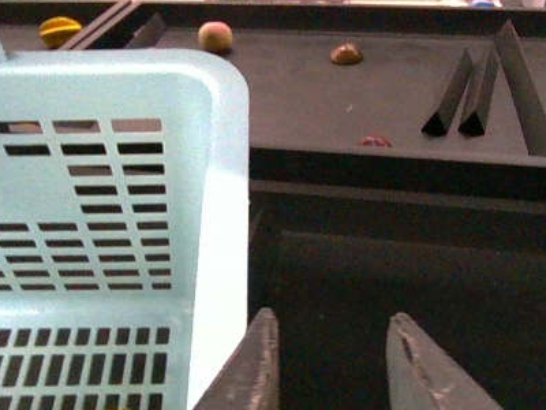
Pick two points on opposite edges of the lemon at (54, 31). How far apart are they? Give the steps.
Physical size ≈ 9.2 cm
Endpoints: (44, 40), (71, 19)
Apparent size = √((71 − 44)² + (40 − 19)²) = 34 px
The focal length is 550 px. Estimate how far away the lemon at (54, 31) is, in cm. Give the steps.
Distance = focal length × physical size / apparent size = 550 × 9.2 / 34 = 148.8 cm
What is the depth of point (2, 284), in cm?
37.0
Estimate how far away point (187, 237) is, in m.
0.330
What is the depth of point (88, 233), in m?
0.331
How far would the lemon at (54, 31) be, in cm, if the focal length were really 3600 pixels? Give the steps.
Distance = focal length × physical size / apparent size = 3600 × 9.2 / 34 = 974.1 cm
